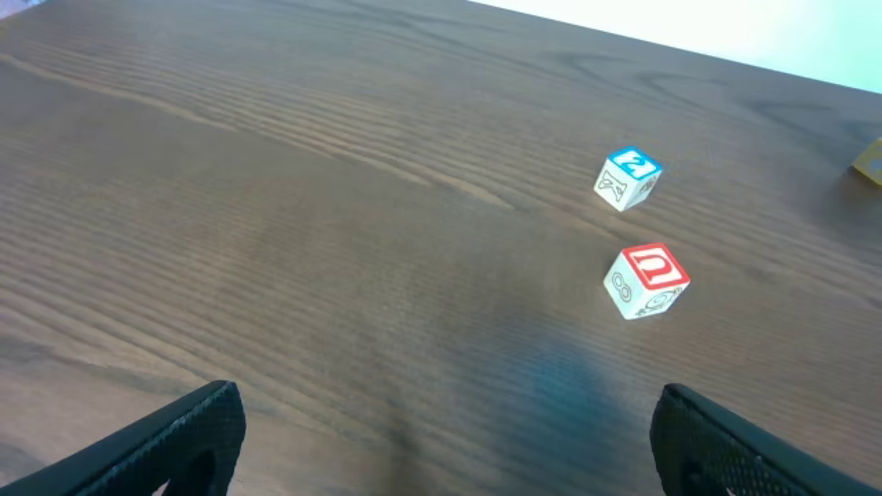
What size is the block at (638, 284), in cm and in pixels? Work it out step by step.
Physical span ≈ 4.2 cm
Edge pixels: (614, 302), (674, 258)
Span in pixels = sqrt((674 - 614)^2 + (302 - 258)^2) = 74 px
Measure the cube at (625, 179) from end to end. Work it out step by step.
Physical span ≈ 4.2 cm
Edge pixels: (609, 201), (645, 153)
Span in pixels = sqrt((645 - 609)^2 + (201 - 153)^2) = 60 px
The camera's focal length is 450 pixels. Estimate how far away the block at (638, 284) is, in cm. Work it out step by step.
Distance from the camera = focal length * physical span / span in pixels = 450 * 4.2 / 74 = 25.5 cm
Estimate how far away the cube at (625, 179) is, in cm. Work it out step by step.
Distance from the camera = focal length * physical span / span in pixels = 450 * 4.2 / 60 = 31.5 cm
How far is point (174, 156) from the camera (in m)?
0.319
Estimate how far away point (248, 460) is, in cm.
19.5
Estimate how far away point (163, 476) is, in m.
0.071
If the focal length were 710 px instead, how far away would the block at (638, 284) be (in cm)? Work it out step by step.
Distance from the camera = focal length * physical span / span in pixels = 710 * 4.2 / 74 = 40.3 cm
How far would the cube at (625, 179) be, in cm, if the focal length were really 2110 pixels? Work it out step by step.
Distance from the camera = focal length * physical span / span in pixels = 2110 * 4.2 / 60 = 147.7 cm
